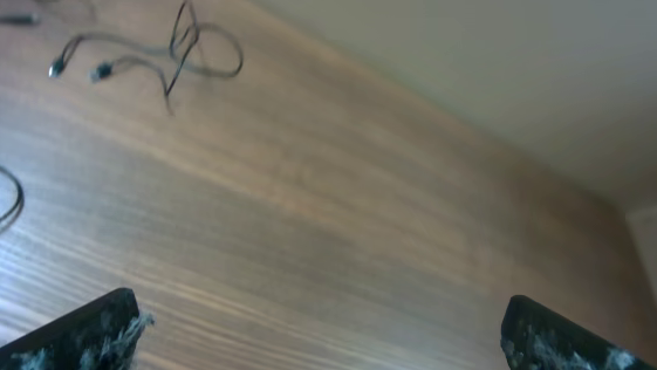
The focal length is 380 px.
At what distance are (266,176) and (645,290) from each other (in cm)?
92.1

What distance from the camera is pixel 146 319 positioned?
394 millimetres

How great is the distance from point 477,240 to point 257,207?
409 millimetres

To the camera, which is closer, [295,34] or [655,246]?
[295,34]

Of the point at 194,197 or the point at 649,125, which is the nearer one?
the point at 194,197

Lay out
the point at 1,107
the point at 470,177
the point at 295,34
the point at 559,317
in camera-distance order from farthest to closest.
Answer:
1. the point at 470,177
2. the point at 295,34
3. the point at 1,107
4. the point at 559,317

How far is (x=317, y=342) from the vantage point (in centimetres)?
46.7

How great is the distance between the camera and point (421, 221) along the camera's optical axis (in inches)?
25.20

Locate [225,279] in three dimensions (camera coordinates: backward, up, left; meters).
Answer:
(-0.450, -0.111, 0.122)

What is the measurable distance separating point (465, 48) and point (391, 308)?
0.49 m

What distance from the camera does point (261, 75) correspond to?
62.1 centimetres

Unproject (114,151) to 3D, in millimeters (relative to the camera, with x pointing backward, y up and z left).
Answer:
(-454, 40, 259)

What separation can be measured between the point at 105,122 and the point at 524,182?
806mm

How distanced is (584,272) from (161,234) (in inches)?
32.44

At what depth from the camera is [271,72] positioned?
0.64 metres

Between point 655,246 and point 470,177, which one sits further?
point 655,246

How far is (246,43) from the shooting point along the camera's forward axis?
2.090 feet

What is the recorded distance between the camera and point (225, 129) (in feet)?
1.78

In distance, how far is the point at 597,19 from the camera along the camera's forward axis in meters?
0.62

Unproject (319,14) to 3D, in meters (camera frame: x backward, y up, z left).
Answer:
(-0.702, 0.319, 0.018)

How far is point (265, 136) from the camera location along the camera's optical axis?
56.8 centimetres

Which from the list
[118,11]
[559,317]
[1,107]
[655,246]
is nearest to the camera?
[559,317]

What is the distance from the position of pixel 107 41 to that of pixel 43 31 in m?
0.07
